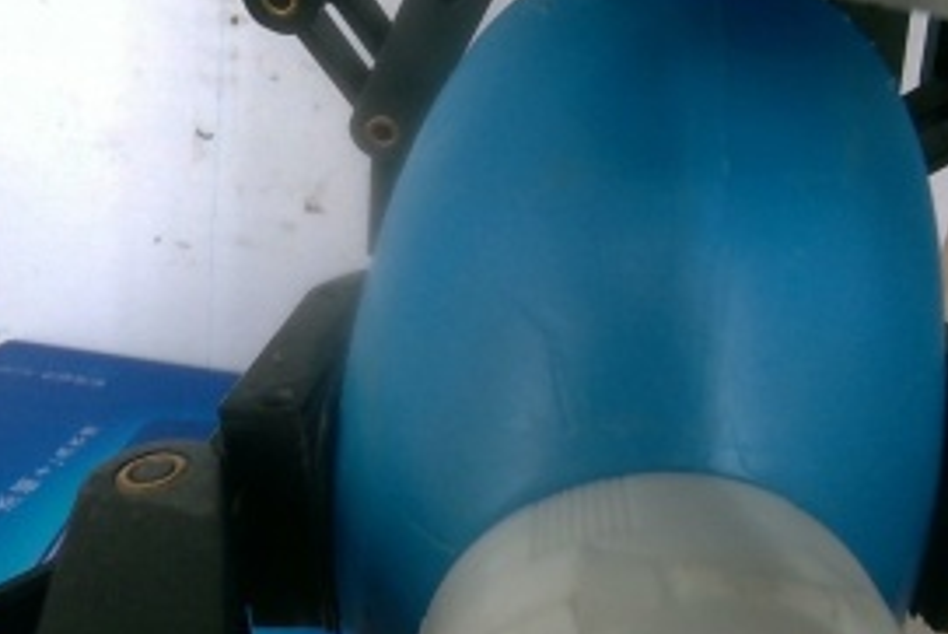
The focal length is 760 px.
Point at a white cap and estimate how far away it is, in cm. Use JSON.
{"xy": [655, 583], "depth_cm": 5.3}
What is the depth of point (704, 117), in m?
0.069
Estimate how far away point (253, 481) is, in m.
0.075
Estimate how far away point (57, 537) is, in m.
0.221
